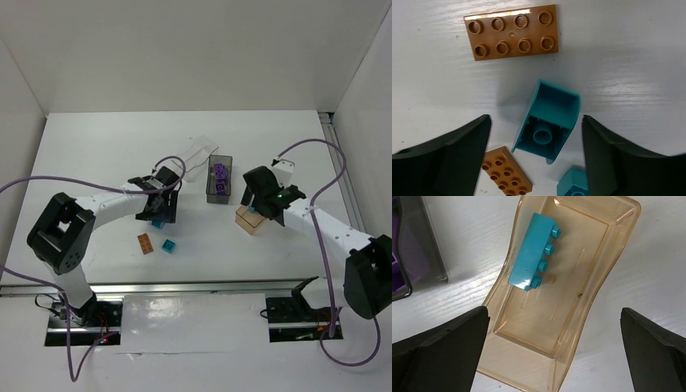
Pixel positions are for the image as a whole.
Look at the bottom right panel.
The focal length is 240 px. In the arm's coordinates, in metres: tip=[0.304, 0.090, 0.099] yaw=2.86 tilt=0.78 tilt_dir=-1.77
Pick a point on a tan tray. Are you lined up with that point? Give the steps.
Tan tray: at (522, 363)
Spot straight below the gripper: (564, 294)
Gap right in the picture ≈ -0.038 m
Gap up in the picture ≈ -0.066 m
Picture right, in the arm's axes = (cos(yaw), sin(yaw)) = (cos(2.86), sin(2.86)) = (-0.961, 0.278)
Picture up, in the arm's axes = (-sin(yaw), cos(yaw)) = (-0.278, -0.961)
Move = gap right × picture right + gap up × picture up = -0.038 × (-0.961, 0.278) + (-0.066) × (-0.278, -0.961) = (0.055, 0.053) m
New position = tip + move = (0.304, 0.090) + (0.055, 0.053) = (0.359, 0.143) m
Length of the move = √(0.055² + 0.053²) = 0.076 m
Lined up (within 0.02 m)? 0.076 ≥ 0.02, so no
